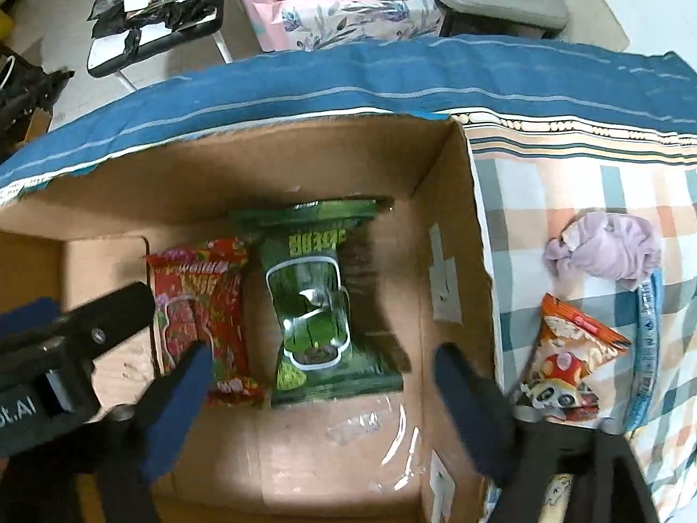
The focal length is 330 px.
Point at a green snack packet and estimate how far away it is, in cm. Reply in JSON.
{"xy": [322, 360], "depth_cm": 16.5}
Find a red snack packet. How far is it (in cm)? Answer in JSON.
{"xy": [195, 281], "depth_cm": 19.2}
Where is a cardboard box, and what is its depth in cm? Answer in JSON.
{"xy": [272, 500], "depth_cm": 19.8}
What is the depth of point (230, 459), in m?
0.206
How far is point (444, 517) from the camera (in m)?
0.128
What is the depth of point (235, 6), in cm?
71.0
